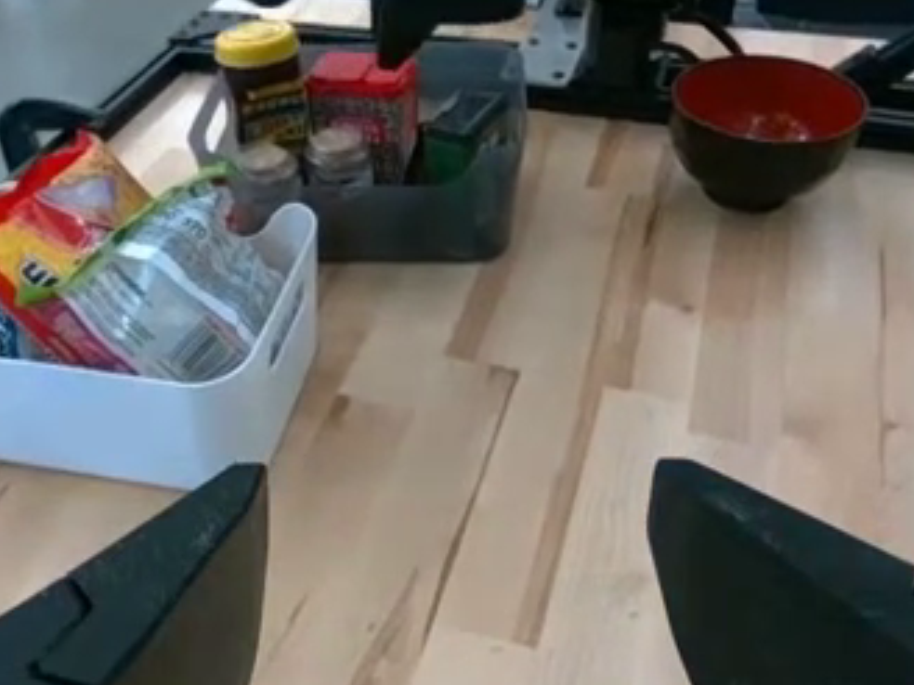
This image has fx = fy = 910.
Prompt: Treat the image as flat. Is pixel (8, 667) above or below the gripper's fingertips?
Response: below

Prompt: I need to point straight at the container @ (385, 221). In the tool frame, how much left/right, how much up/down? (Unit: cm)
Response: left 0.8 centimetres, down 6.2 centimetres

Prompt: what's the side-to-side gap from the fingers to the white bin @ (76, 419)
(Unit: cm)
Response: left 14.8 centimetres

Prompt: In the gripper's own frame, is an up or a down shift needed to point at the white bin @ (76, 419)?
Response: down

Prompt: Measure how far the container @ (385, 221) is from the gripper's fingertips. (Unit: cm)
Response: ~43.6 centimetres

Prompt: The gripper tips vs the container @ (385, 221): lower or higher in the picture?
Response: lower

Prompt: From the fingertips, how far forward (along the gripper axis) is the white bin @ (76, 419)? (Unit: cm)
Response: ~27.4 centimetres

